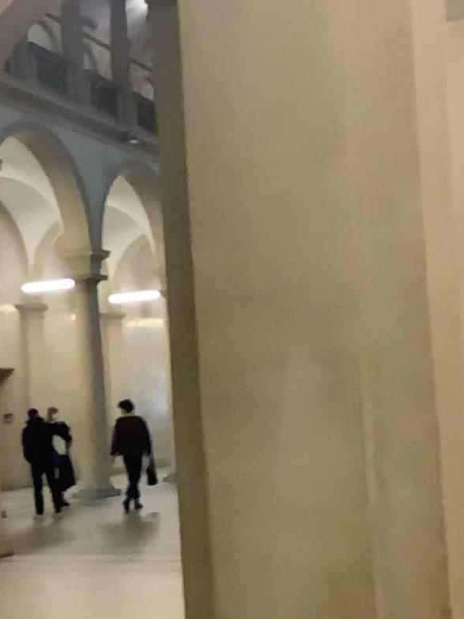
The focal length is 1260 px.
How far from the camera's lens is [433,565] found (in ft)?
13.1

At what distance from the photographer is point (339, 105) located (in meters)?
3.96

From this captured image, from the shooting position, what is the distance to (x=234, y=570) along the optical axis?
3977 mm

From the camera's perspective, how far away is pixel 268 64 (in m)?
4.03

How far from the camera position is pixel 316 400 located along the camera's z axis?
3897mm

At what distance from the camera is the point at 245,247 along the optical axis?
4.04 metres

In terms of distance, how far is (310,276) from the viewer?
12.9 ft

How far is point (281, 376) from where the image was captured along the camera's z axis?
13.0 feet
